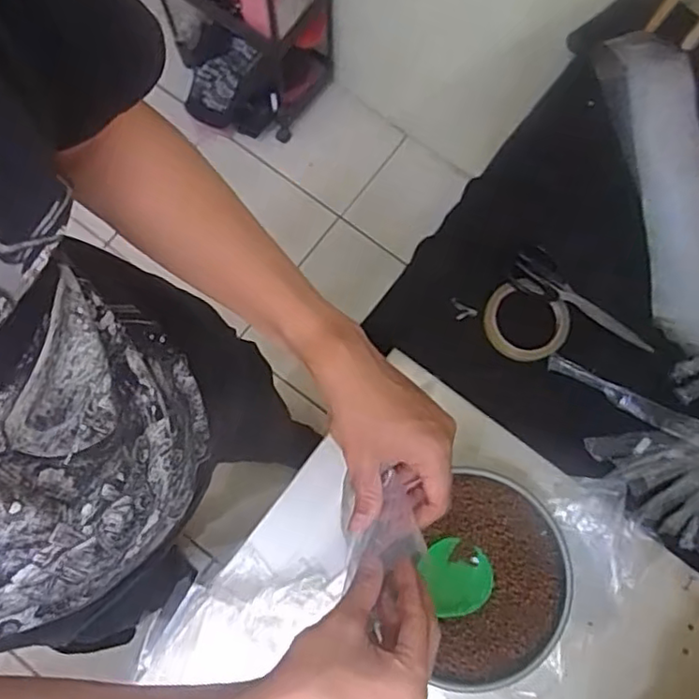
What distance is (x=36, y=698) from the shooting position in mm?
356

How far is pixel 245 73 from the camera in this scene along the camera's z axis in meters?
1.370

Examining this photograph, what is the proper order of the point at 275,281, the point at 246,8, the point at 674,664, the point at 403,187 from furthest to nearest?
the point at 403,187
the point at 246,8
the point at 674,664
the point at 275,281

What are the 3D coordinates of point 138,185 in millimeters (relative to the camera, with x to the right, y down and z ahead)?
(-136, -105, 398)

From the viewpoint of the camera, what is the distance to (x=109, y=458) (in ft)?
1.145

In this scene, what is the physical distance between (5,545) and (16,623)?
0.333 feet

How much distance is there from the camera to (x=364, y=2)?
1211 mm

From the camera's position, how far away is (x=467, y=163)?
145.7 cm

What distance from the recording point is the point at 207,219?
40.6 cm

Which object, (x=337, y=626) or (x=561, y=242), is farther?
(x=561, y=242)

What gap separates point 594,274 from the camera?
72.0cm

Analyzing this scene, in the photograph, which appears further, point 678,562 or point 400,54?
point 400,54

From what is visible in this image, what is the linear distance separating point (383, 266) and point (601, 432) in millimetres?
846

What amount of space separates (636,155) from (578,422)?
13.71 inches

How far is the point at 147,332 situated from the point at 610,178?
1.868 ft

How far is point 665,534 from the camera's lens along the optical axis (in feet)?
2.178

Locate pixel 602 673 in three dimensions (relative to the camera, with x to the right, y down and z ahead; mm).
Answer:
(272, 347, 665)

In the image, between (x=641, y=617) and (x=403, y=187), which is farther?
(x=403, y=187)

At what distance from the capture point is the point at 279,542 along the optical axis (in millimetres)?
681

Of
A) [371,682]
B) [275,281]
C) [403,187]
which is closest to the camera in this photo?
[371,682]

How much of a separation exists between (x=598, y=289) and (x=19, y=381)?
2.072 ft

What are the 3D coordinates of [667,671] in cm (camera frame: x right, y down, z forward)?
(34.1, 34.5, 66.5)

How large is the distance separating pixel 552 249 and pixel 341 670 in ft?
1.751
